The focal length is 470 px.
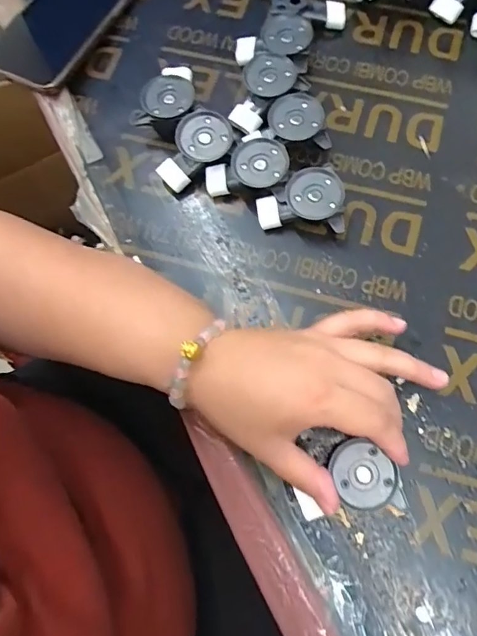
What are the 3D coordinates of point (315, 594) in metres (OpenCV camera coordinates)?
(0.049, 0.172, 0.295)

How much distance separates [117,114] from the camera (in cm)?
40.9

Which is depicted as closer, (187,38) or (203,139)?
(203,139)

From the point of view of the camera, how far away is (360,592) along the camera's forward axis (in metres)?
0.296

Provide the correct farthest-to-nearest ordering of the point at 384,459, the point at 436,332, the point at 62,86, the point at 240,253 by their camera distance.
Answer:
the point at 62,86
the point at 240,253
the point at 436,332
the point at 384,459

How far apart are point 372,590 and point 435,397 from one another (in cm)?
13.0

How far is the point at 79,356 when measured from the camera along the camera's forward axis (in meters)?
0.336

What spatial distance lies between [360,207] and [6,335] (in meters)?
0.276

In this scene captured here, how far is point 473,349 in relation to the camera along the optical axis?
1.066ft

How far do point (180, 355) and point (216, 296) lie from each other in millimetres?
89

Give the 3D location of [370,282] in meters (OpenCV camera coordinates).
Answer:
(0.102, -0.027, 0.347)

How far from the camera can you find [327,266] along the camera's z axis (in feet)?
1.166

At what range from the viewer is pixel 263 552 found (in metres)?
0.300

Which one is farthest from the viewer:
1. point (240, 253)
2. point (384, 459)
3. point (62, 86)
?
point (62, 86)

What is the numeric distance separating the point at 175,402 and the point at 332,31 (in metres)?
0.356

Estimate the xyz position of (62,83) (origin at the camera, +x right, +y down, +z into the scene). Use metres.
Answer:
(-0.152, -0.207, 0.422)

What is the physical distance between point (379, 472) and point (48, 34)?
23.85 inches

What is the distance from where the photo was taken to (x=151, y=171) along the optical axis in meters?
0.392

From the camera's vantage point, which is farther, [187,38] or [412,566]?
[187,38]

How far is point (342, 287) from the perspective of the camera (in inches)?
13.80

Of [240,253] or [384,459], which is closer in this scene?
[384,459]

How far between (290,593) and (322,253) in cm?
23.2

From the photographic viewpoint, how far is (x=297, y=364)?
273 millimetres
